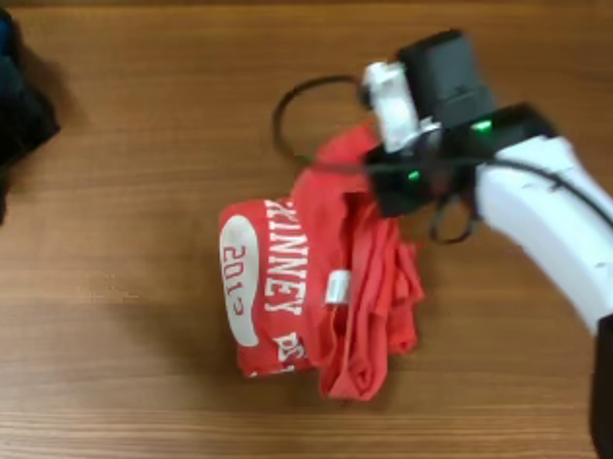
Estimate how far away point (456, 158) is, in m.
0.656
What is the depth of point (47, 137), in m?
0.673
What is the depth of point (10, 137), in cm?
65.5
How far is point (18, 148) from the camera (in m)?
0.658
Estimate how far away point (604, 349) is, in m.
0.507
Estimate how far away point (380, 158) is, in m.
0.809
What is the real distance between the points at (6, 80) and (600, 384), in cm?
48.2
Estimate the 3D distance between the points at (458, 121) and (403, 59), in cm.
7.3
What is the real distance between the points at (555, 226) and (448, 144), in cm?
14.2
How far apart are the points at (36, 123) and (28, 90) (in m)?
0.024
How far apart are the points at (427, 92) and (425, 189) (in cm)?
9.4
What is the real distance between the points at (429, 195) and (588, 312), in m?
0.266
